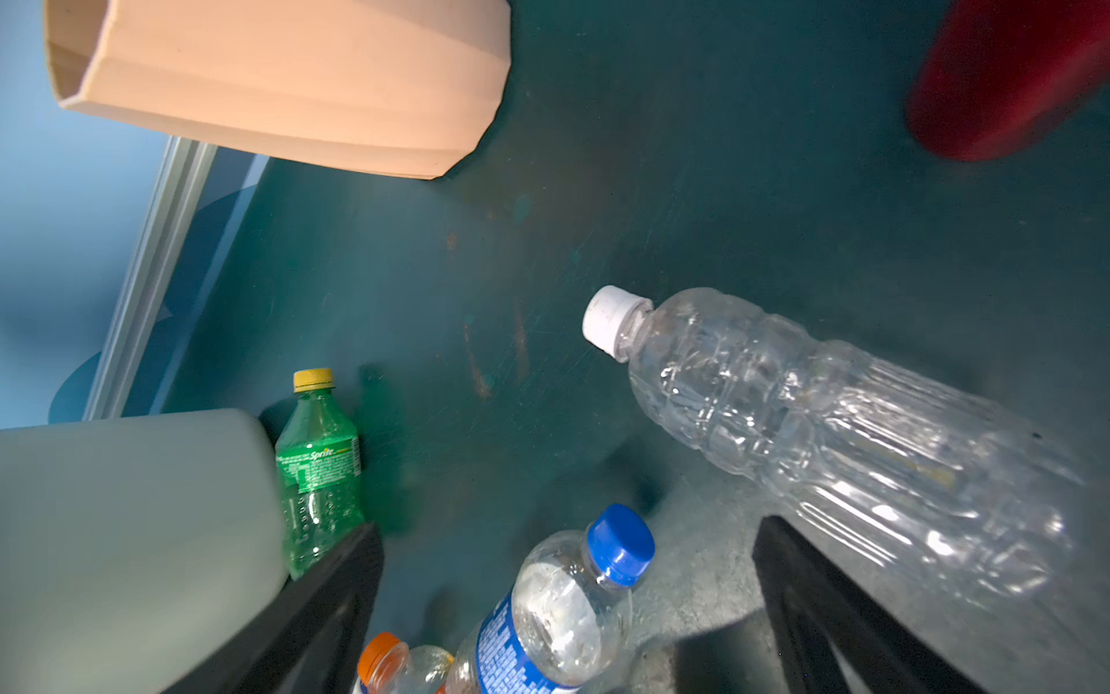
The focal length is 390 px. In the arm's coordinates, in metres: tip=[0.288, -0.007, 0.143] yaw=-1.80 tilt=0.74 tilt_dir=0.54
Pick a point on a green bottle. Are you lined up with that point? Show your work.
Green bottle: pixel (318, 442)
Spot straight below the gripper: (685, 426)
Error right in the picture ~ -0.288 m
Error up in the picture ~ -0.037 m
Picture right, in the arm's axes = (cos(yaw), sin(yaw)) = (cos(-1.80), sin(-1.80)) = (-0.227, -0.974)
Picture up, in the arm's axes = (-sin(yaw), cos(yaw)) = (0.974, -0.227)
Move = error right * picture right + error up * picture up = -0.288 * (-0.227, -0.974) + (-0.037) * (0.974, -0.227) = (0.029, 0.289) m
Goal = tip + move = (0.288, -0.007) + (0.029, 0.289) = (0.317, 0.282) m
Distance to move = sqrt(0.029**2 + 0.289**2) = 0.290 m
Lined up (within 0.02 m)? 0.290 >= 0.02, so no
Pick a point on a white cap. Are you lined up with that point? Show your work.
White cap: pixel (610, 307)
Spot straight below the gripper: (685, 426)
Error right in the picture ~ -0.024 m
Error up in the picture ~ 0.058 m
Picture right, in the arm's axes = (cos(yaw), sin(yaw)) = (cos(-1.80), sin(-1.80)) = (-0.227, -0.974)
Picture up, in the arm's axes = (-sin(yaw), cos(yaw)) = (0.974, -0.227)
Move = error right * picture right + error up * picture up = -0.024 * (-0.227, -0.974) + 0.058 * (0.974, -0.227) = (0.062, 0.010) m
Goal = tip + move = (0.288, -0.007) + (0.062, 0.010) = (0.350, 0.003) m
Distance to move = sqrt(0.062**2 + 0.010**2) = 0.063 m
Lined up (within 0.02 m)? 0.063 >= 0.02, so no
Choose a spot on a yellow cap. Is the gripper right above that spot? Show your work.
Yellow cap: pixel (310, 379)
Spot straight below the gripper: (685, 426)
Error right in the picture ~ -0.307 m
Error up in the picture ~ 0.009 m
Picture right, in the arm's axes = (cos(yaw), sin(yaw)) = (cos(-1.80), sin(-1.80)) = (-0.227, -0.974)
Picture up, in the arm's axes = (-sin(yaw), cos(yaw)) = (0.974, -0.227)
Move = error right * picture right + error up * picture up = -0.307 * (-0.227, -0.974) + 0.009 * (0.974, -0.227) = (0.078, 0.297) m
Goal = tip + move = (0.288, -0.007) + (0.078, 0.297) = (0.366, 0.290) m
Distance to move = sqrt(0.078**2 + 0.297**2) = 0.307 m
Lined up (within 0.02 m)? 0.307 >= 0.02, so no
